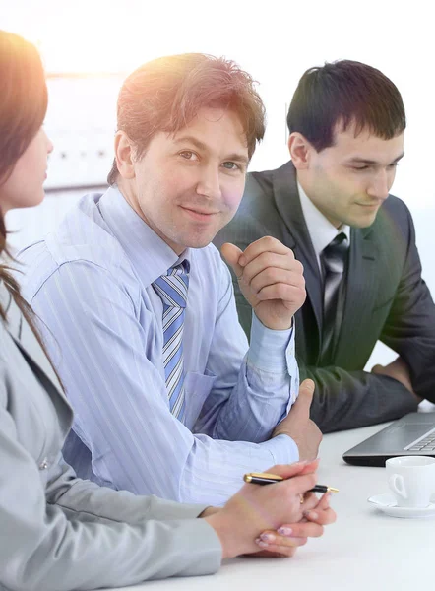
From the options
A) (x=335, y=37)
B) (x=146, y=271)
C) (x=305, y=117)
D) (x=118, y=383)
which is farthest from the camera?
(x=335, y=37)

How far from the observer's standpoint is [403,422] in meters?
2.02

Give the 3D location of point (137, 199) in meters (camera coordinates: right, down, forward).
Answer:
(-0.15, -0.18, 1.58)

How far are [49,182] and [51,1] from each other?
2.24 ft

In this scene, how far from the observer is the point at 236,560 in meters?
1.09

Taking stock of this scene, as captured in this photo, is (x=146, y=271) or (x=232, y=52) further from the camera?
(x=232, y=52)

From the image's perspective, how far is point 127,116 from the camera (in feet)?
5.16

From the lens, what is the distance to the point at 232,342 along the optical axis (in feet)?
5.89

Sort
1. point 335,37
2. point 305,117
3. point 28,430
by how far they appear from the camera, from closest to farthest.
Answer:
point 28,430
point 305,117
point 335,37

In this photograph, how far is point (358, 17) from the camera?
10.2 ft

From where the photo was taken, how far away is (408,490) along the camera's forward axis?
125cm

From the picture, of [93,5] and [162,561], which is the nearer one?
[162,561]

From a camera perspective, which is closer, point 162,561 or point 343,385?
point 162,561

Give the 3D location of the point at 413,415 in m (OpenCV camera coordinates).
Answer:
(0.49, 0.30, 2.13)

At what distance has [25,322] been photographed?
104cm

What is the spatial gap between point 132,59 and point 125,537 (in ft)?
8.53

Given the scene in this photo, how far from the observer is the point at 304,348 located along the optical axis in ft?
7.74

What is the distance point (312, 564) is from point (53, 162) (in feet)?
8.59

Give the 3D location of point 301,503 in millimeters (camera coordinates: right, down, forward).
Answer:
(109, 271, 1121)

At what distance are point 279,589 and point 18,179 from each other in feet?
1.85

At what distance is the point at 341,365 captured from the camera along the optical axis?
8.41ft

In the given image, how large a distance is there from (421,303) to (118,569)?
173 cm

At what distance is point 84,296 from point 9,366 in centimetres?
39
